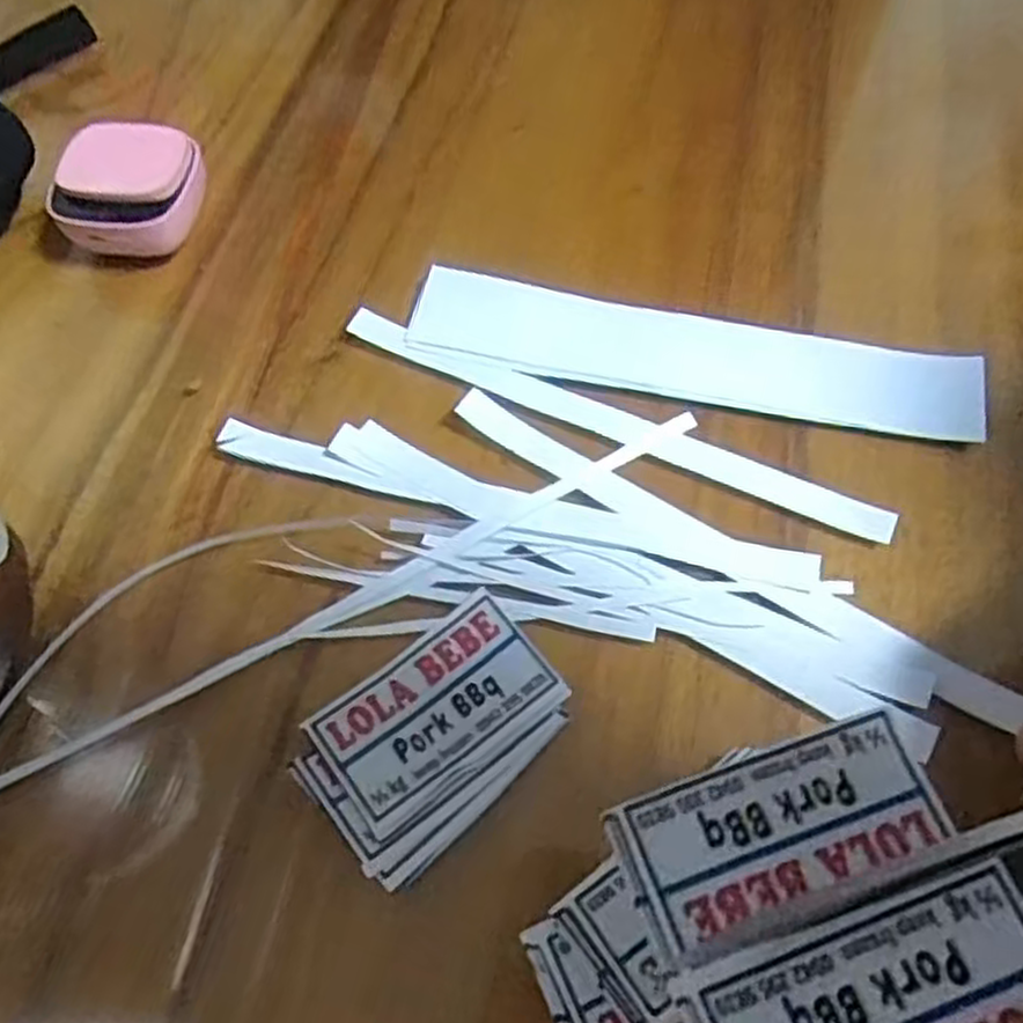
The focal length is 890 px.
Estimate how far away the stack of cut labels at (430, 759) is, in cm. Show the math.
Endpoints: (333, 825), (548, 662)
Actual size: about 8.4 cm
Size in the image = sqrt((548 - 333)^2 + (825 - 662)^2) = 270 px
Depth = focal length * actual size / size in the image = 890 * 8.4 / 270 = 27.7 cm
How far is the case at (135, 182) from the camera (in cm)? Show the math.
Endpoints: (47, 192), (205, 192)
Actual size: about 6.6 cm
Size in the image = 205 - 47 = 158 px
Depth = focal length * actual size / size in the image = 890 * 6.6 / 158 = 37.2 cm
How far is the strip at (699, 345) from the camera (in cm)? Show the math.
Endpoints: (413, 308), (985, 404)
Actual size: about 22.5 cm
Size in the image = sqrt((985 - 413)^2 + (404 - 308)^2) = 580 px
Depth = focal length * actual size / size in the image = 890 * 22.5 / 580 = 34.5 cm
